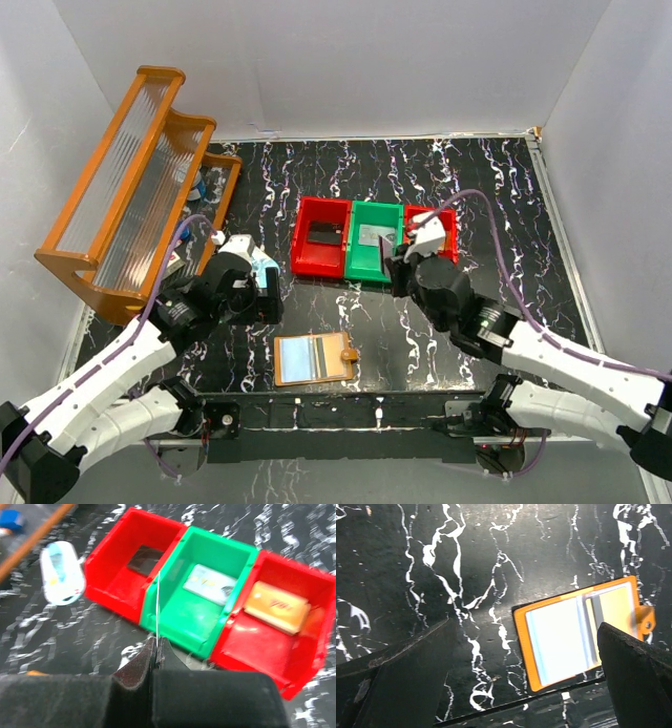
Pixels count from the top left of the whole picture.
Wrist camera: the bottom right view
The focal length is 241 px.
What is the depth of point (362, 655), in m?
0.236
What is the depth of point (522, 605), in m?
0.268
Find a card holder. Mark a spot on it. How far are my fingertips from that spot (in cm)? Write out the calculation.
Where the fingertips would meet: at (524, 625), depth ≈ 14.9 cm
Card holder: at (520, 628), depth ≈ 26.7 cm
Forward = object depth - fingertip depth = 26.7 - 14.9 = 11.8 cm
Right of the fingertips ≈ -0.6 cm
Down from the fingertips ≈ 1.7 cm
Straight-line distance = √(forward² + right² + down²) = √(11.8² + (-0.6)² + 1.7²) = 11.9 cm
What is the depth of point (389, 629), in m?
0.238
